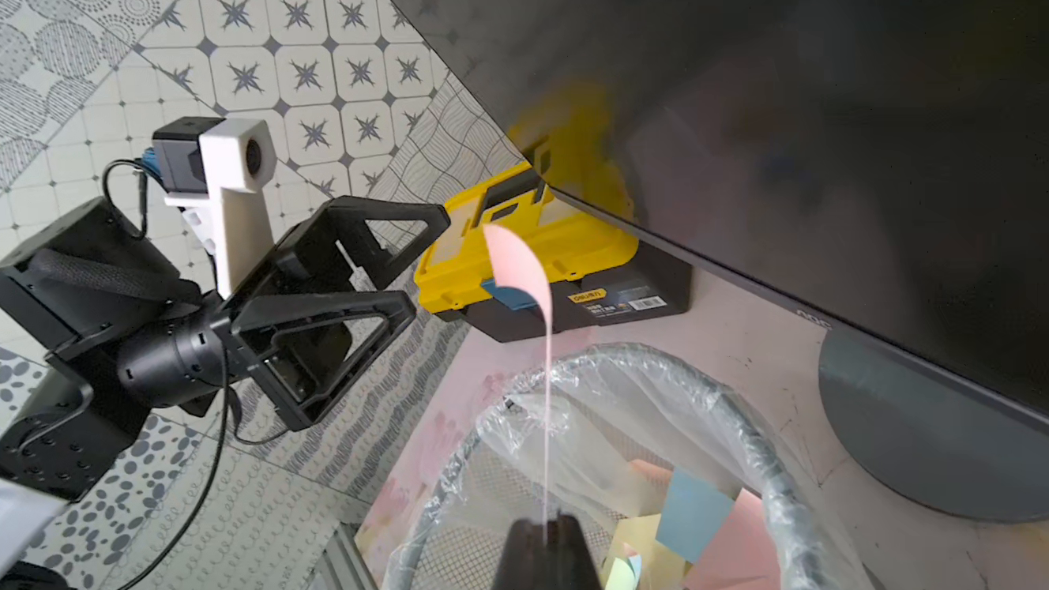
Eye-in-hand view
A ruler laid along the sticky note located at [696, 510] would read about 1.9 inches.
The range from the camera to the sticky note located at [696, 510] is 13.1 inches.
